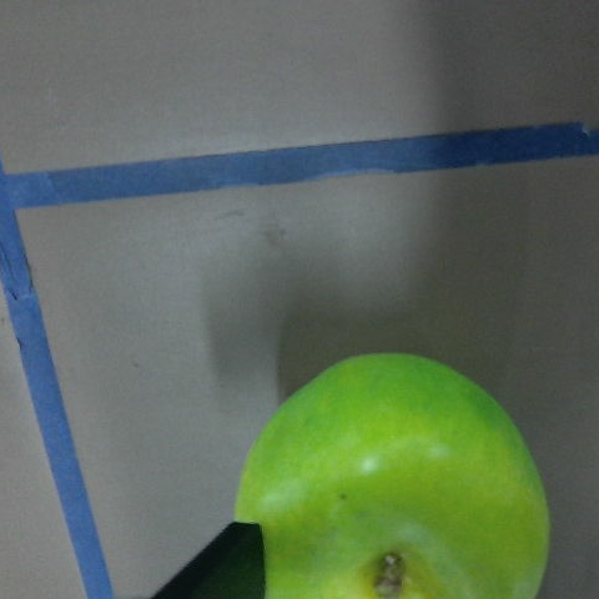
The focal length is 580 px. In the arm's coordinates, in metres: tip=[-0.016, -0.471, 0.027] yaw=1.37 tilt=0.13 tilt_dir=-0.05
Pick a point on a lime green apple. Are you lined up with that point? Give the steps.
Lime green apple: pixel (396, 479)
Spot straight below the gripper: (425, 509)
Offset right in the image ≈ -0.009 m
Offset up in the image ≈ 0.024 m
Image right, in the arm's axes = (cos(yaw), sin(yaw)) = (cos(1.37), sin(1.37)) = (0.199, 0.980)
Image up, in the arm's axes = (-sin(yaw), cos(yaw)) = (-0.980, 0.199)
Move = offset right × image right + offset up × image up = -0.009 × (0.199, 0.980) + 0.024 × (-0.980, 0.199) = (-0.025, -0.004) m
Target = tip + move = (-0.016, -0.471) + (-0.025, -0.004) = (-0.041, -0.475) m
Distance to move = √((-0.025)² + (-0.004)²) = 0.025 m
Lined up (within 0.02 m)? 0.025 ≥ 0.02, so no
